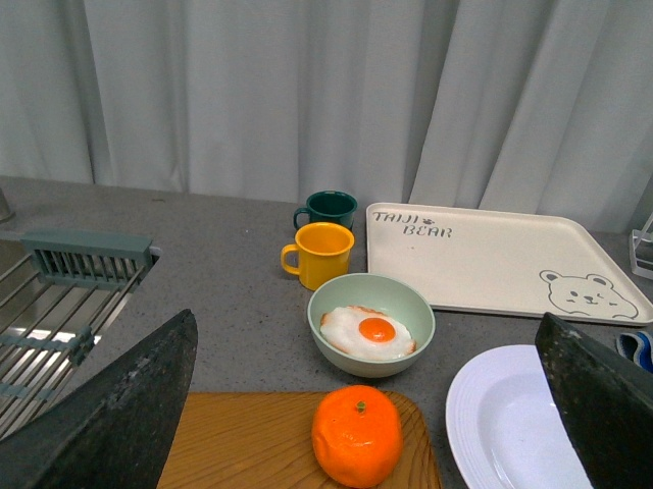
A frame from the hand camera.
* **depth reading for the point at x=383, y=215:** 0.728 metres
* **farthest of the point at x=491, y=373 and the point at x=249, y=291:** the point at x=249, y=291
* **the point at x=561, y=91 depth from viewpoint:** 0.595 metres
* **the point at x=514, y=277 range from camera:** 0.590 metres
